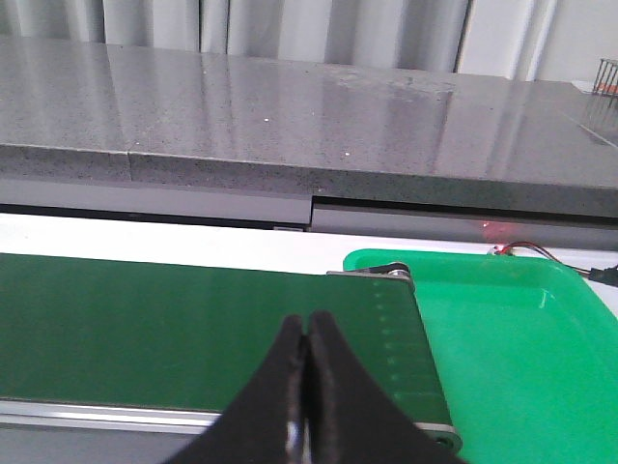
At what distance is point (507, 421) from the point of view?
0.38m

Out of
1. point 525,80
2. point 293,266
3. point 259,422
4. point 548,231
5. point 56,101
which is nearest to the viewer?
point 259,422

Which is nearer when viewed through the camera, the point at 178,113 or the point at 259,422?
the point at 259,422

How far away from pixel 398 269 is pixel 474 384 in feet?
0.38

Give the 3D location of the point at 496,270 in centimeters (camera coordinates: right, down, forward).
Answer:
(21.4, 5.5, 53.5)

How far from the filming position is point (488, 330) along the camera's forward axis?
0.48 metres

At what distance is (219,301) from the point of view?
382 millimetres

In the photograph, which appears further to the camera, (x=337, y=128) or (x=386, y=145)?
(x=337, y=128)

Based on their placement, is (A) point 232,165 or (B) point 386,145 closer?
(A) point 232,165

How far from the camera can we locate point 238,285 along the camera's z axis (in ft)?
1.31

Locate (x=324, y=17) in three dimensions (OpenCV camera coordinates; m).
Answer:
(0.042, -0.442, 1.042)

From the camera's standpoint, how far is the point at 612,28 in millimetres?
1067

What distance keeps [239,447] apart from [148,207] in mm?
581

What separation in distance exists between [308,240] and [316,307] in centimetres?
22.2

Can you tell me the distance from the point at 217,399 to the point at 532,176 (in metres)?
0.48

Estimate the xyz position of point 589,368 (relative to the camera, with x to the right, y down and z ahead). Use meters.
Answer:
(0.261, 0.136, 0.441)

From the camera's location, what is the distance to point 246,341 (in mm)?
346

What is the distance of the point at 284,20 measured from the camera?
3.545 feet

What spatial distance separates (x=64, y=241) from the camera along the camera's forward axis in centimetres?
56.3

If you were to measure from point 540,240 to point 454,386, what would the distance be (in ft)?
1.00

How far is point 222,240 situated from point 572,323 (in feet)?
1.30

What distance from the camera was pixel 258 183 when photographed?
0.58 metres

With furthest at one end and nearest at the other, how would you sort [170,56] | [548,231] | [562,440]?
[170,56], [548,231], [562,440]
